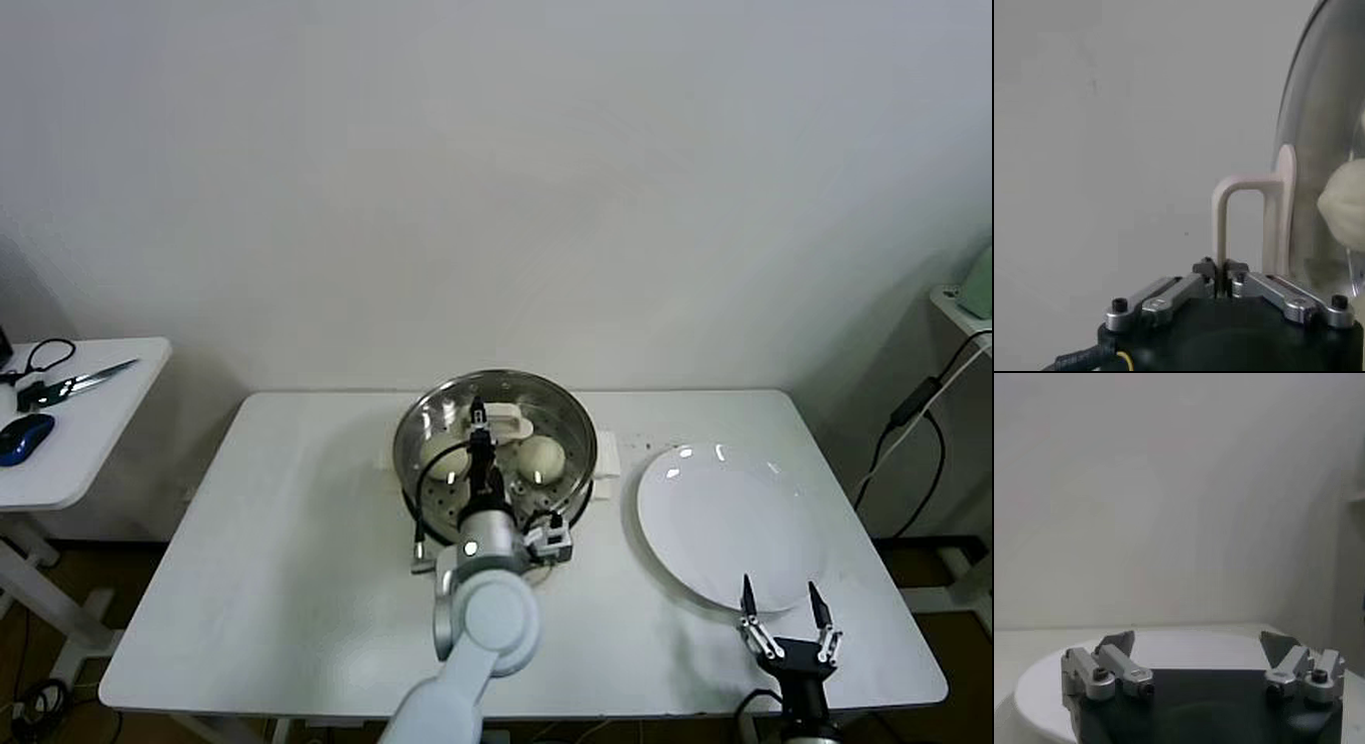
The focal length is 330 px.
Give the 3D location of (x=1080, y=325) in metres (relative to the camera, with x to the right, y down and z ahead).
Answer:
(-0.164, 0.232, 0.558)

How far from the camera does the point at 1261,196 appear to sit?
497 mm

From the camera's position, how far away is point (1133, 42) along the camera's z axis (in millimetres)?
479

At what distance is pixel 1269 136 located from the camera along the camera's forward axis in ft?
1.584

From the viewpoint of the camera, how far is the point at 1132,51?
48.1cm

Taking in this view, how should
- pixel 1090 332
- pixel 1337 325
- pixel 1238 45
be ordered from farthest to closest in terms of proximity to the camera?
pixel 1090 332 > pixel 1238 45 > pixel 1337 325

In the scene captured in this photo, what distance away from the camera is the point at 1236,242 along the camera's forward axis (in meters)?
0.513

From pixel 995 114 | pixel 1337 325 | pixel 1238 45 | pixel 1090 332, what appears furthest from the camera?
pixel 1090 332

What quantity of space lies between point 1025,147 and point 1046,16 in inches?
7.46

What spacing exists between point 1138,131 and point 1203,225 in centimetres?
17.2

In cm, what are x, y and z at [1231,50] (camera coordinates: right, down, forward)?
(7.5, -19.2, 47.1)

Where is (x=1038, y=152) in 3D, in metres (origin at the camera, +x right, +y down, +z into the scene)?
(-0.210, -0.049, 0.511)

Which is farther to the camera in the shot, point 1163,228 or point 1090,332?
point 1090,332

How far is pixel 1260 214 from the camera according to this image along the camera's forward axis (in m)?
0.503

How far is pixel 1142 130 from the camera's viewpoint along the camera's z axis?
0.495 m

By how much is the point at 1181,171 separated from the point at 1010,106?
270 mm

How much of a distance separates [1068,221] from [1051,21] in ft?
0.953

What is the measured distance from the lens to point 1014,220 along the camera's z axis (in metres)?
0.534

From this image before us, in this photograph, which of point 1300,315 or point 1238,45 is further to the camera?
point 1238,45

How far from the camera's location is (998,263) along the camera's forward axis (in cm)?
54.9

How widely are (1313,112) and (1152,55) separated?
28.4 centimetres

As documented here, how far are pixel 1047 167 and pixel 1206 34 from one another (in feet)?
0.999
